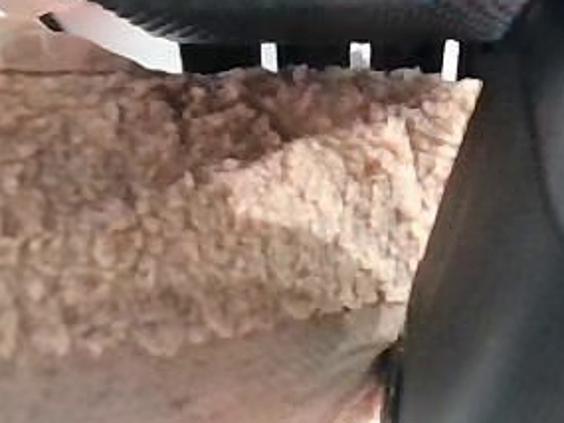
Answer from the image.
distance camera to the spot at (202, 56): 0.104 m
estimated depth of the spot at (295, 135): 0.097 m
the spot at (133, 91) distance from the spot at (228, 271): 0.032 m
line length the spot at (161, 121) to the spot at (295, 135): 0.021 m
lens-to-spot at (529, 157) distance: 0.064 m
